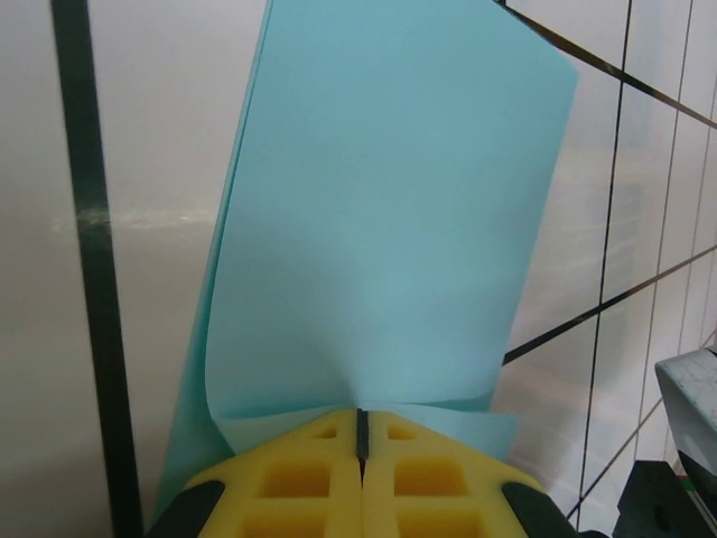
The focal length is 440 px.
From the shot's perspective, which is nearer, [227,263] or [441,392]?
[227,263]

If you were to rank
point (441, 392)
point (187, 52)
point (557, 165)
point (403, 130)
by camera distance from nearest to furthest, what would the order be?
point (187, 52), point (403, 130), point (441, 392), point (557, 165)

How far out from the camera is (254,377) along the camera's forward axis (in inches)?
3.09

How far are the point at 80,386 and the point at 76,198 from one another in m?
0.025

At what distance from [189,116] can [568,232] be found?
0.146 metres

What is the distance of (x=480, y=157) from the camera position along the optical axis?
0.388 ft

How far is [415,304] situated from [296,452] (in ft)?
0.156

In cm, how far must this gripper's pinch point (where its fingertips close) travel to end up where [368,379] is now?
1.1

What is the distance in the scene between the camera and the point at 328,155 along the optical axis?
8.3cm

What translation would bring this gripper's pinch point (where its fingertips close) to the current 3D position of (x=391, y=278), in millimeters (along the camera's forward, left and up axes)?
(6, -6, 33)

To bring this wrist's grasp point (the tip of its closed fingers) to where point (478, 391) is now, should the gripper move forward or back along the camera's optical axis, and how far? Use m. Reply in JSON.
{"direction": "forward", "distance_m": 0.041}

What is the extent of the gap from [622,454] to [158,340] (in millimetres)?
296

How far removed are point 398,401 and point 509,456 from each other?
74 millimetres

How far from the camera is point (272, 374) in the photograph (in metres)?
0.081

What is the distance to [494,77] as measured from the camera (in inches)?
4.65

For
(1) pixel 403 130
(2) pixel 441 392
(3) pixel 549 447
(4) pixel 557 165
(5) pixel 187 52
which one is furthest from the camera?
(3) pixel 549 447

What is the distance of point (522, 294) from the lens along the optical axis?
146 millimetres

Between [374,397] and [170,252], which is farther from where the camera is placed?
[374,397]

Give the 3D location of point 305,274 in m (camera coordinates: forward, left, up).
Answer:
(0.083, 0.010, 0.000)

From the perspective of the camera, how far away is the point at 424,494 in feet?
0.240

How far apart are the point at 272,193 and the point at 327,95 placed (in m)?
0.022

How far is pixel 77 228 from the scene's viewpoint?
57 mm

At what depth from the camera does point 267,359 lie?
8.0cm

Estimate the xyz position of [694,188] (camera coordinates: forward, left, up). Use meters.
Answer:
(0.309, -0.238, 0.058)

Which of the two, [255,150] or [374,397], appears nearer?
[255,150]

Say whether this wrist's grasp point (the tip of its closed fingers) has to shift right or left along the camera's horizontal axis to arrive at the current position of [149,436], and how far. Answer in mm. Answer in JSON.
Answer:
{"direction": "left", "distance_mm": 33}

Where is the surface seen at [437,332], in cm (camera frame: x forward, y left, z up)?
(11.5, -2.1, -1.6)
